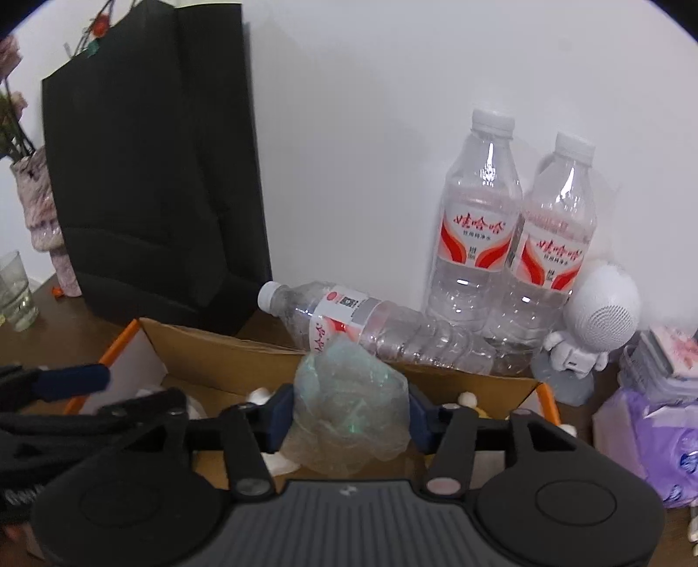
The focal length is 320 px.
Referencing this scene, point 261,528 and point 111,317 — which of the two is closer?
point 261,528

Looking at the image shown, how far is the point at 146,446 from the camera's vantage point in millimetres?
70

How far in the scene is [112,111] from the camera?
15.9cm

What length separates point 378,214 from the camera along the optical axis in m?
0.288

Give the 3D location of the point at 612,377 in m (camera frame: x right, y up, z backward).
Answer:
(0.298, -0.073, -0.273)

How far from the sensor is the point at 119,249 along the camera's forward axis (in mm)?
247

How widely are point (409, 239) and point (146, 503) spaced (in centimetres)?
28.6

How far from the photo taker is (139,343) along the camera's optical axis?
228 millimetres

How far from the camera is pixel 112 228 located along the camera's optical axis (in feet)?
0.767

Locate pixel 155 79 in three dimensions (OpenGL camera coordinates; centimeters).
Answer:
(-12.4, 14.9, -13.8)

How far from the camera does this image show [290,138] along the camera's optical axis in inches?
10.26

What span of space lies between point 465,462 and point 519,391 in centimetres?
16.5

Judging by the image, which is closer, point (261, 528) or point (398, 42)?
point (261, 528)

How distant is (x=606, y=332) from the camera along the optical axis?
0.208 meters

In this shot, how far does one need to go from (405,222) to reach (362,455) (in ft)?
0.715

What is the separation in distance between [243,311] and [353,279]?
0.120 m

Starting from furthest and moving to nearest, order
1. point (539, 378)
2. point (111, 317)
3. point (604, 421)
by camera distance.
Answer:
point (111, 317)
point (539, 378)
point (604, 421)

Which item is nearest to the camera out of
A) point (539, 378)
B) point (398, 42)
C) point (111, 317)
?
point (398, 42)

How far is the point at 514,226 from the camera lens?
207mm

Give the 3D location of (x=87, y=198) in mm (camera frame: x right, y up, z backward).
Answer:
(-255, 112, -224)

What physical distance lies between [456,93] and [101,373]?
0.323 m

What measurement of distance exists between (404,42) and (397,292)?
9.49 inches

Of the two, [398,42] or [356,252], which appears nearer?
[398,42]
